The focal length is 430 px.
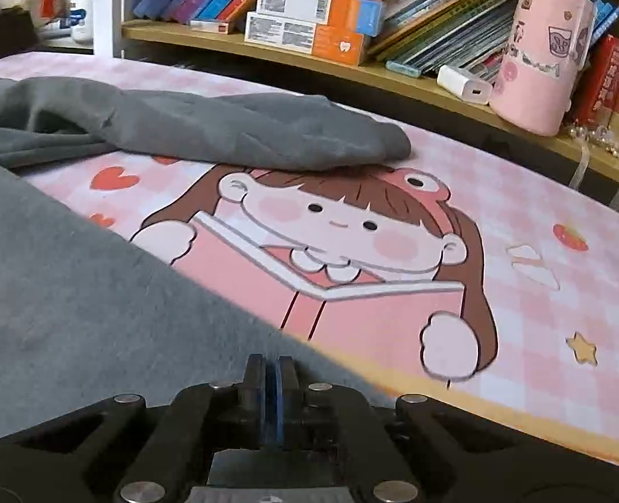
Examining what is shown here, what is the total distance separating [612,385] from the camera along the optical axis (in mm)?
191

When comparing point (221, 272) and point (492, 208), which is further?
point (492, 208)

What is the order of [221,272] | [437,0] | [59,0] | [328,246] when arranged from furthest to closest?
[59,0] > [437,0] > [328,246] > [221,272]

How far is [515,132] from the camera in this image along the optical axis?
412mm

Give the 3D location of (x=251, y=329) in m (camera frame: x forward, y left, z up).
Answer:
(0.150, 0.020, -0.028)

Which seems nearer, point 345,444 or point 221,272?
point 345,444

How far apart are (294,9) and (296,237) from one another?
328 mm

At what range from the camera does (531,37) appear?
13.56 inches

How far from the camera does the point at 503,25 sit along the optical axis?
41.2 cm

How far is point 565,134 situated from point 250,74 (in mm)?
394

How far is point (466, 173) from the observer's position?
1.188ft

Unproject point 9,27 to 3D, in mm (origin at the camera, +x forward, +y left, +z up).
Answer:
(503, 478, 376)

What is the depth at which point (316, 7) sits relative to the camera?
1.394ft

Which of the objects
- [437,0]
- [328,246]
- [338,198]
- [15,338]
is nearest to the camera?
[15,338]

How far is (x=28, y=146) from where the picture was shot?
259 mm

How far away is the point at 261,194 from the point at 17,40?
0.60m

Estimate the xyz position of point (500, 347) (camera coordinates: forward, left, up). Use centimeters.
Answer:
(20.2, -9.9, -4.8)

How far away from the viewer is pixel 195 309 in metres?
0.15

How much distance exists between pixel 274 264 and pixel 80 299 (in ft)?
0.33

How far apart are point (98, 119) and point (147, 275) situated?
0.18 metres

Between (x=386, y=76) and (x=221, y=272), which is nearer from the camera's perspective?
(x=221, y=272)

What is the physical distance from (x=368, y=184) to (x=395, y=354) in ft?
0.51

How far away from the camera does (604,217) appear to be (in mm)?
367
